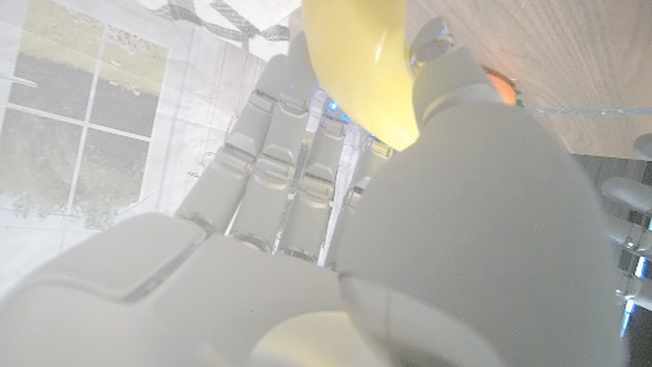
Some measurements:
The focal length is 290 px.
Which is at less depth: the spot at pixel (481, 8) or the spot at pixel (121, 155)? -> spot at pixel (481, 8)
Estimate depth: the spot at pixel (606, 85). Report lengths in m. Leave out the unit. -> 0.292
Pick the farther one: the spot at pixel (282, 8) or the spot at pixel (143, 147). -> spot at pixel (143, 147)
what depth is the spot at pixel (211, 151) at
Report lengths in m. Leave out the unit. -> 0.470
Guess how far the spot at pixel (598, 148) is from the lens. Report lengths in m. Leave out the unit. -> 0.472
